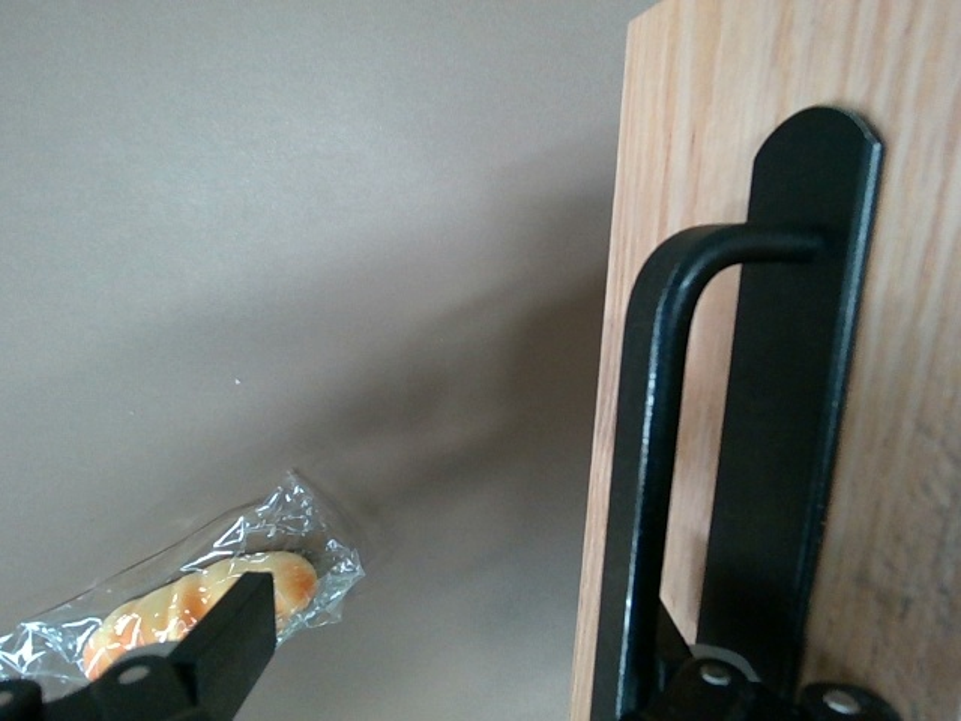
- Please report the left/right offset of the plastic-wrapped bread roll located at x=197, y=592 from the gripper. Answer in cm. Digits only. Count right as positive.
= -14.8
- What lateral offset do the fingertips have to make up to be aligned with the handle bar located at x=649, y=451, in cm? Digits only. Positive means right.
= +3.9
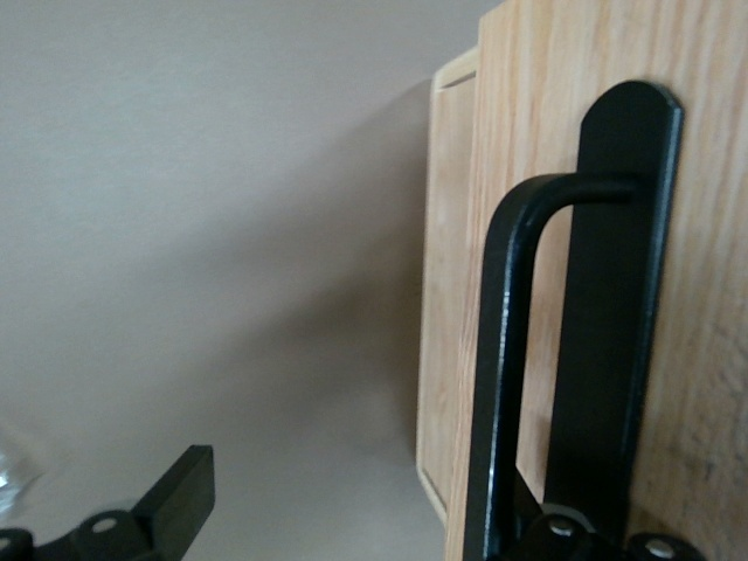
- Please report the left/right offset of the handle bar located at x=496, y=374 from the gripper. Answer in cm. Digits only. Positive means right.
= +3.8
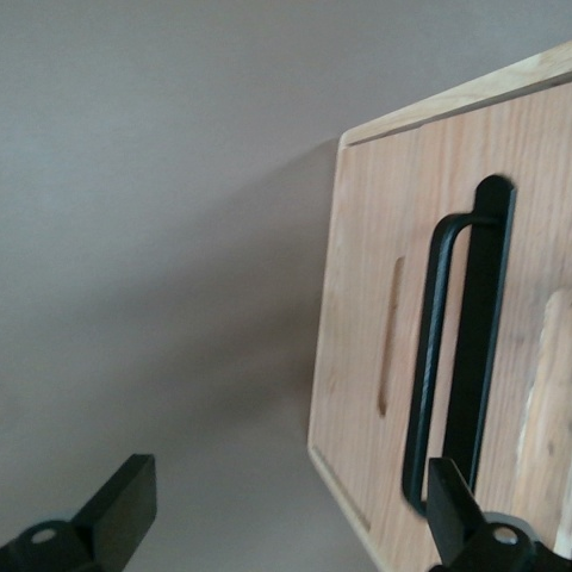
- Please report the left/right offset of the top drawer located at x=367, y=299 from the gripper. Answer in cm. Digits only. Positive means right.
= +5.0
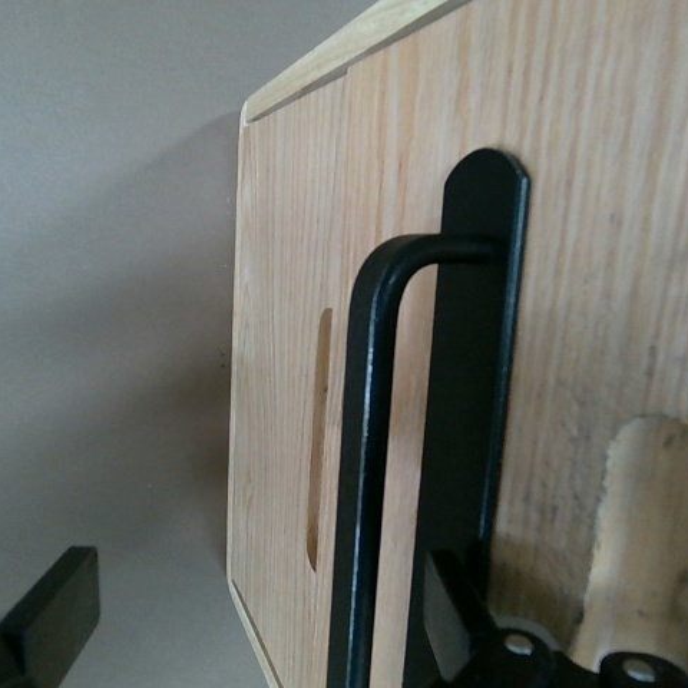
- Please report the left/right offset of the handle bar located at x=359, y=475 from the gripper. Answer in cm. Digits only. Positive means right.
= +2.6
